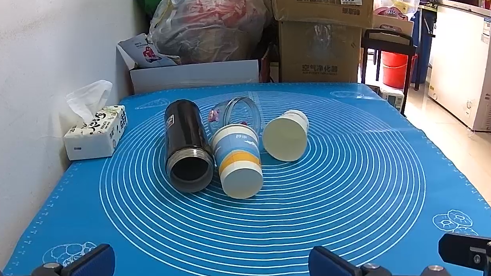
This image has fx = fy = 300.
To centre the tissue box @ x=97, y=139, which direction would be productive to pan, left or right?
left
Imagine looking back at the camera from the far side of the scene. Would the tall black cup @ x=189, y=153 be on your right or left compared to the white paper cup @ x=285, y=132?
right
If the camera had to face the tissue box @ x=97, y=139 squarely, which way would it rotate, left or right?
left
